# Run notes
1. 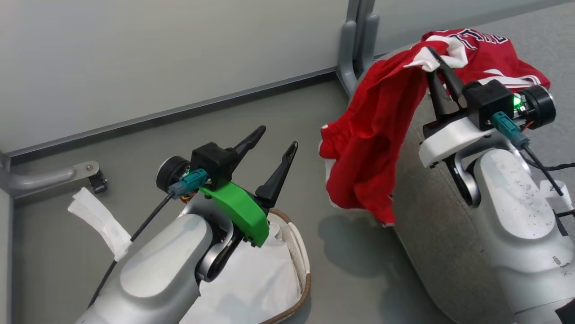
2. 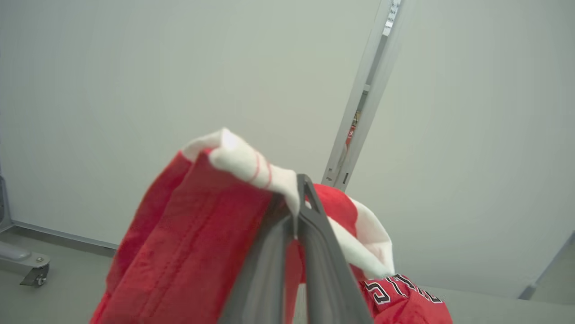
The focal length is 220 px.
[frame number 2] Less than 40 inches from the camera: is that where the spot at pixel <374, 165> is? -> yep
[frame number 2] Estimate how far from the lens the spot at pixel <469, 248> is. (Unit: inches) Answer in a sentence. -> The estimated depth of the spot at pixel <469, 248> from the camera is 30.9 inches.
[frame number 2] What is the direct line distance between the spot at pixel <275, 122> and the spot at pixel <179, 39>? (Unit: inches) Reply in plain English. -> Straight-line distance, the spot at pixel <275, 122> to the spot at pixel <179, 39>: 12.5 inches.
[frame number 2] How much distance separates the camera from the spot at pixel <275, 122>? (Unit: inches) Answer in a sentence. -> Measured from the camera, the spot at pixel <275, 122> is 24.5 inches away.
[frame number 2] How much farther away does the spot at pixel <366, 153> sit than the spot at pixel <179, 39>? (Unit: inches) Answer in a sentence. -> From the viewpoint, the spot at pixel <366, 153> is farther than the spot at pixel <179, 39> by approximately 4.9 inches.
